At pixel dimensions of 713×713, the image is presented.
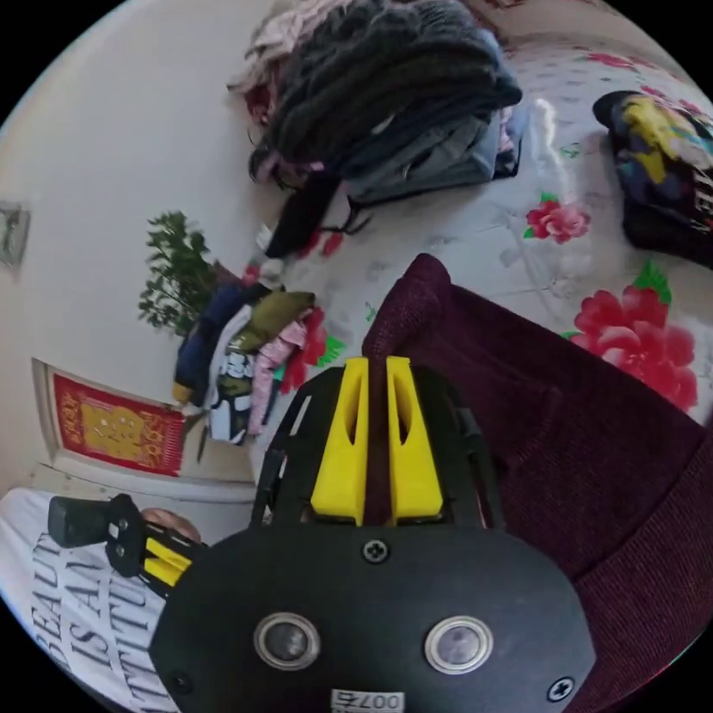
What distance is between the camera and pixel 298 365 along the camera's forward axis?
27.2 centimetres

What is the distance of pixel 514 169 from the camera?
0.472 feet

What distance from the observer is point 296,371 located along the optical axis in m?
0.27

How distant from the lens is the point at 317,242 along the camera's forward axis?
35.7cm

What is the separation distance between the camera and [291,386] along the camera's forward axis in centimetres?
27.7
